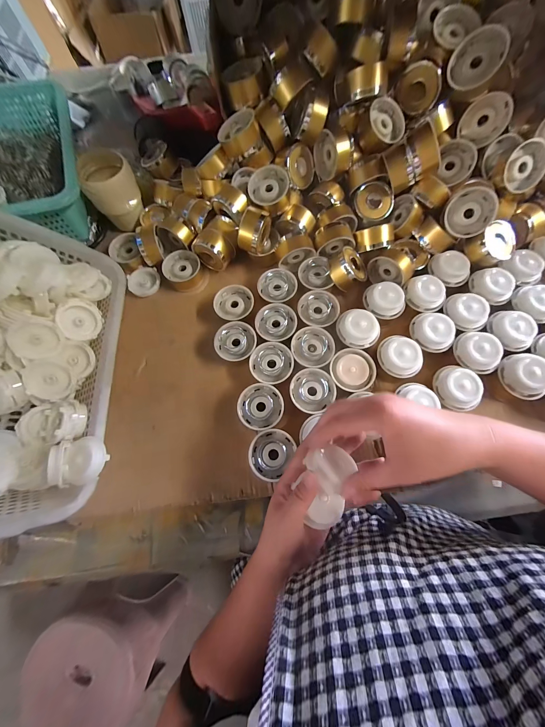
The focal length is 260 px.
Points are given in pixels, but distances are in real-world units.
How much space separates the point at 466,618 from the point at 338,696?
0.095 meters

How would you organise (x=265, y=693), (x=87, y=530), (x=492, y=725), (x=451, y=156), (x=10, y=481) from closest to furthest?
(x=492, y=725)
(x=265, y=693)
(x=10, y=481)
(x=87, y=530)
(x=451, y=156)

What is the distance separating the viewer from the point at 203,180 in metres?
0.463

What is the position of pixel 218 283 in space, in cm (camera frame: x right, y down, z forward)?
(-10.3, -15.2, 48.9)

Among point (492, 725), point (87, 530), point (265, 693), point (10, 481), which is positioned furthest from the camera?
point (87, 530)

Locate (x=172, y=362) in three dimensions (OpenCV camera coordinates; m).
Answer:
(-0.172, -0.001, 0.439)

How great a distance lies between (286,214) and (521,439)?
0.437m

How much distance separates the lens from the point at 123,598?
0.744 metres

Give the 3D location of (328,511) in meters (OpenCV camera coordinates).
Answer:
(0.058, 0.154, 0.266)

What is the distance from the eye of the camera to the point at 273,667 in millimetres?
169

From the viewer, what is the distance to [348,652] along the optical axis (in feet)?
0.531

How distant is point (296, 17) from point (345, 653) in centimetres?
75.7

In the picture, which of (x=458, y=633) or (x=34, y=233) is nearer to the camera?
(x=458, y=633)

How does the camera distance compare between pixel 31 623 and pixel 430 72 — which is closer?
pixel 430 72

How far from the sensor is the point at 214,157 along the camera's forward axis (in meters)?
0.438

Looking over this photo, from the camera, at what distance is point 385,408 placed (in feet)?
0.735

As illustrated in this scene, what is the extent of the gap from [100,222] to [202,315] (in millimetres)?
300

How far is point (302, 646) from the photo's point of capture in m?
0.175

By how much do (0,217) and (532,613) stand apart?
0.655m

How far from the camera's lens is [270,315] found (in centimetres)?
42.2

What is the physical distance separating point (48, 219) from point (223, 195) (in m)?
0.269

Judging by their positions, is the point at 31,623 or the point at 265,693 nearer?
the point at 265,693

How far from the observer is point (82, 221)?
42.9 centimetres
